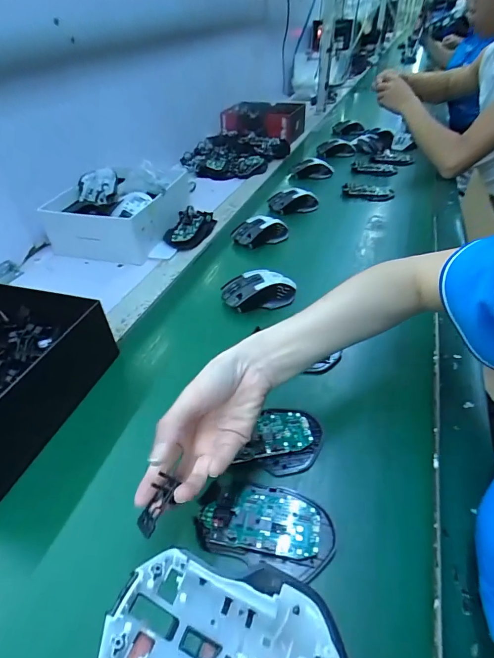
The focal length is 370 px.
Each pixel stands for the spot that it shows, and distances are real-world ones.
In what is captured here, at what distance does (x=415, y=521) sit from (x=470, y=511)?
0.193ft

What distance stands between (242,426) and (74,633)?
8.61 inches

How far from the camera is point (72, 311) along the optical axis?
17.50 inches

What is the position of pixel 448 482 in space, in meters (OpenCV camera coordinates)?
(0.189, 0.144, 0.345)

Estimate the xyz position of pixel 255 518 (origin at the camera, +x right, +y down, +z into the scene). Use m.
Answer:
(0.007, 0.162, 0.315)

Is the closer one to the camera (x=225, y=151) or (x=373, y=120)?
(x=225, y=151)

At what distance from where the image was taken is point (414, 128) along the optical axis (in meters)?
1.008

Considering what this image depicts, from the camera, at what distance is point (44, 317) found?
1.552 feet

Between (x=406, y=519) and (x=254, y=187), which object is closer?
(x=406, y=519)

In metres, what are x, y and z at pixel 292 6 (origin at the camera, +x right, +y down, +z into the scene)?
(0.150, -1.070, 1.221)

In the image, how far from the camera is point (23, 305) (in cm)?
47.3

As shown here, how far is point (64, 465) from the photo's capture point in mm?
380

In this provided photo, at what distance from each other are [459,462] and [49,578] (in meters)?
0.394

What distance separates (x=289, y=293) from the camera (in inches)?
21.73

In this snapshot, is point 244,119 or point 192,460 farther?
point 244,119

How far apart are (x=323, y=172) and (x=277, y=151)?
0.203 m

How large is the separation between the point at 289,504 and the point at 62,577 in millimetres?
211

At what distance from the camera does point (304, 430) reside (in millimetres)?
380

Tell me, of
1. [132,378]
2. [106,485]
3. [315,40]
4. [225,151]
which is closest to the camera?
[106,485]

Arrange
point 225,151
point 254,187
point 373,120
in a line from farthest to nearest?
1. point 373,120
2. point 225,151
3. point 254,187

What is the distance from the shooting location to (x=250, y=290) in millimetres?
531

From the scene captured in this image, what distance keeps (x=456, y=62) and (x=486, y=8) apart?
972mm

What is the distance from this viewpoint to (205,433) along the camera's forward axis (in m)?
0.312
